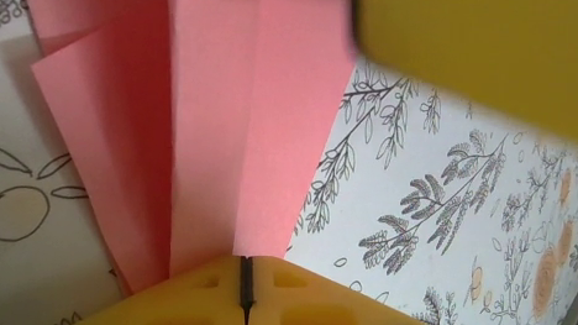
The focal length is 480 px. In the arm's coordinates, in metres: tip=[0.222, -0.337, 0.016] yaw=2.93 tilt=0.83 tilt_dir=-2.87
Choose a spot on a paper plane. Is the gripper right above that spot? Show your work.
Paper plane: pixel (206, 29)
Going straight down, the gripper lands at: (231, 273)
Offset right in the image: about -0.007 m
Offset up in the image: about 0.049 m
Image right, in the arm's axes = (cos(yaw), sin(yaw)) = (cos(2.93), sin(2.93)) = (-0.978, 0.210)
Image up, in the arm's axes = (-sin(yaw), cos(yaw)) = (-0.210, -0.978)
Move = offset right * image right + offset up * image up = -0.007 * (-0.978, 0.210) + 0.049 * (-0.210, -0.978) = (-0.003, -0.049) m
New position = tip + move = (0.222, -0.337) + (-0.003, -0.049) = (0.219, -0.386) m
Distance to move = sqrt((-0.003)^2 + (-0.049)^2) = 0.049 m
Lined up (within 0.02 m)? 0.049 >= 0.02, so no
